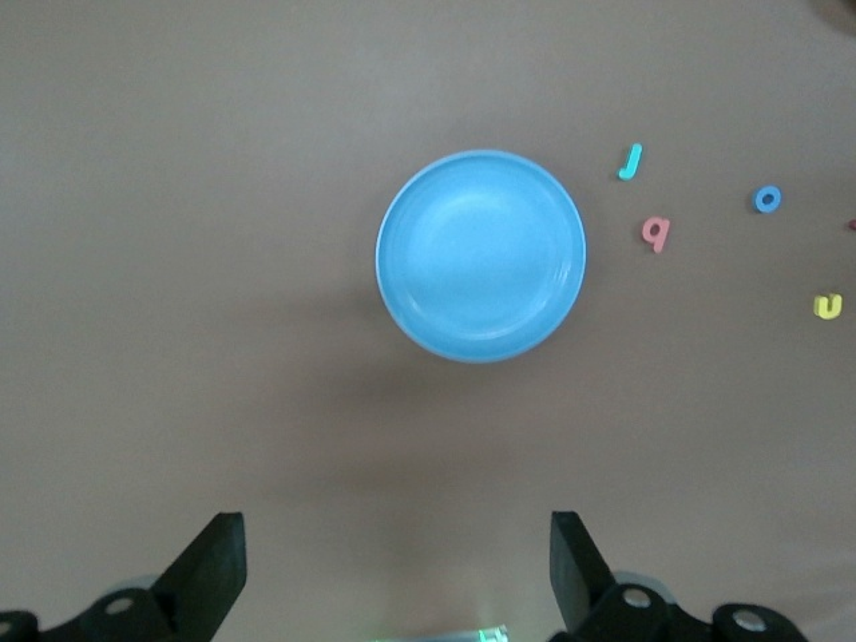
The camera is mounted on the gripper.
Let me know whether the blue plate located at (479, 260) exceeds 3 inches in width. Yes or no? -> yes
